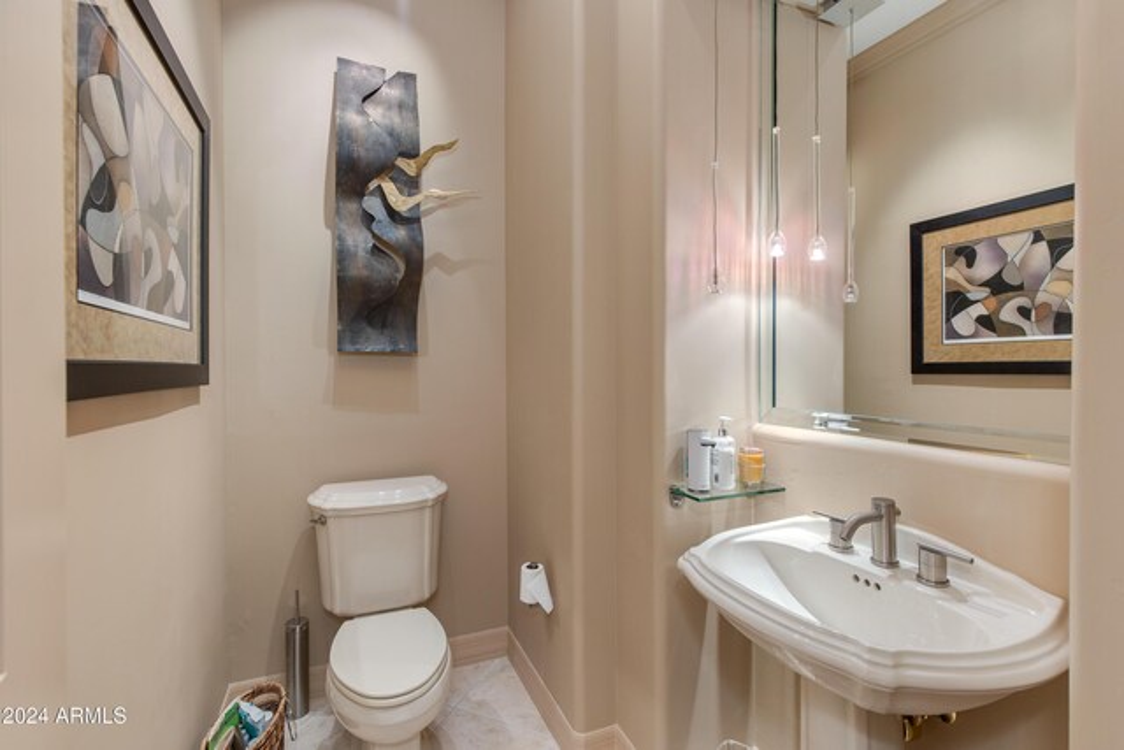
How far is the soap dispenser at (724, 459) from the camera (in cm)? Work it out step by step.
Endpoints: (724, 416), (724, 492)
Real size ≈ 20.8 cm
Size in pixels = 492 - 416 = 76 px
Focal length ≈ 500 px
Depth = focal length · real size / size in pixels = 500 · 20.8 / 76 = 136.8 cm
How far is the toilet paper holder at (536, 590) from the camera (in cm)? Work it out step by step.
Endpoints: (524, 562), (550, 613)
Real size ≈ 19.6 cm
Size in pixels = √((550 - 524)² + (613 - 562)²) = 57 px
Depth = focal length · real size / size in pixels = 500 · 19.6 / 57 = 171.9 cm
